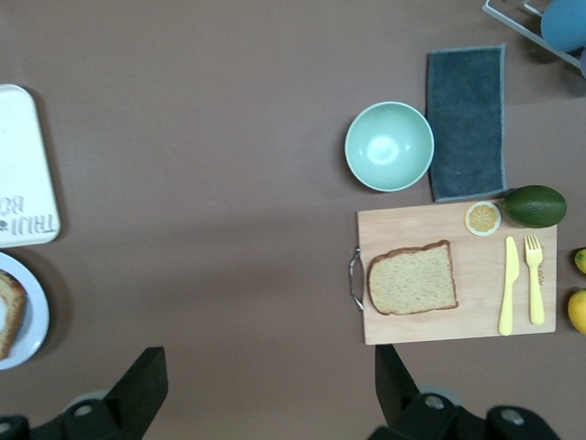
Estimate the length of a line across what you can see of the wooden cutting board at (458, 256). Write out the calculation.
True size ≈ 23.6 cm
Edges: (455, 203), (464, 338)
Size in pixels = sqrt((464 - 455)^2 + (338 - 203)^2) = 135 px
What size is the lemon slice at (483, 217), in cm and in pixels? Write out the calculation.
True size ≈ 5.6 cm
Edges: (475, 234), (490, 203)
Size in pixels = sqrt((490 - 475)^2 + (234 - 203)^2) = 34 px
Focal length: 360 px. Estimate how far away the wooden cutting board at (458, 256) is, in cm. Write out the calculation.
Distance = focal length * true size / size in pixels = 360 * 23.6 / 135 = 62.9 cm
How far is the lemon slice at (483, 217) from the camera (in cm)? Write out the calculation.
Distance = focal length * true size / size in pixels = 360 * 5.6 / 34 = 59.3 cm
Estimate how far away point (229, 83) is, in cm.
57.5
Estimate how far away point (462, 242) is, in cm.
59.0
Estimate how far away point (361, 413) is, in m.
0.648
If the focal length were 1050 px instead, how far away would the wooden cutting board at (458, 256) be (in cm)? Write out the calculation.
Distance = focal length * true size / size in pixels = 1050 * 23.6 / 135 = 183.6 cm
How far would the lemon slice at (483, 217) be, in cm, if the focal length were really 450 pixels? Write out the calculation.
Distance = focal length * true size / size in pixels = 450 * 5.6 / 34 = 74.1 cm
